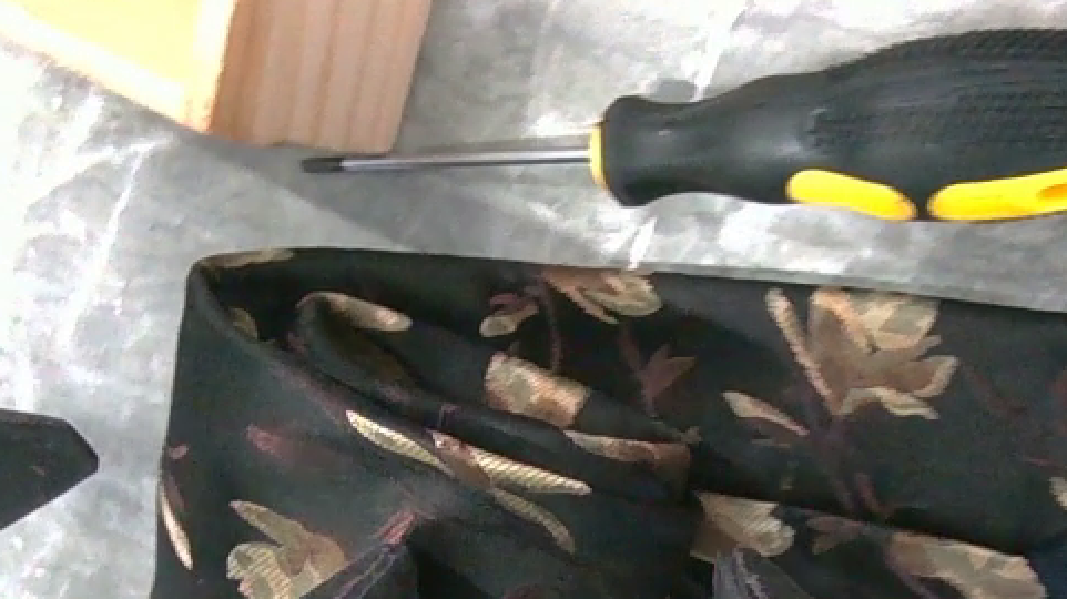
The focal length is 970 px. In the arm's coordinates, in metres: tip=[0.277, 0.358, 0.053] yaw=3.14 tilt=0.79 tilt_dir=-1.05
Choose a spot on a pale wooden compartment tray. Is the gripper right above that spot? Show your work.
Pale wooden compartment tray: at (240, 18)
Where the gripper would land: (563, 566)
Gap right in the picture ≈ -0.050 m
Gap up in the picture ≈ 0.083 m
Picture right, in the arm's axes = (cos(yaw), sin(yaw)) = (cos(3.14), sin(3.14)) = (-1.000, 0.002)
Picture up, in the arm's axes = (-sin(yaw), cos(yaw)) = (-0.002, -1.000)
Move = gap right × picture right + gap up × picture up = -0.050 × (-1.000, 0.002) + 0.083 × (-0.002, -1.000) = (0.050, -0.083) m
Target = tip + move = (0.277, 0.358) + (0.050, -0.083) = (0.327, 0.275) m
Distance to move = √(0.050² + (-0.083)²) = 0.097 m
Lined up (within 0.02 m)? 0.097 ≥ 0.02, so no
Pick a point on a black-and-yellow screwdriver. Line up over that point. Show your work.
Black-and-yellow screwdriver: at (1003, 123)
Where the gripper would land: (563, 566)
Gap right in the picture ≈ 0.058 m
Gap up in the picture ≈ 0.064 m
Picture right, in the arm's axes = (cos(yaw), sin(yaw)) = (cos(3.14), sin(3.14)) = (-1.000, 0.002)
Picture up, in the arm's axes = (-sin(yaw), cos(yaw)) = (-0.002, -1.000)
Move = gap right × picture right + gap up × picture up = 0.058 × (-1.000, 0.002) + 0.064 × (-0.002, -1.000) = (-0.058, -0.064) m
Target = tip + move = (0.277, 0.358) + (-0.058, -0.064) = (0.219, 0.294) m
Distance to move = √((-0.058)² + (-0.064)²) = 0.086 m
Lined up to begin with (within 0.02 m)? 0.086 ≥ 0.02, so no
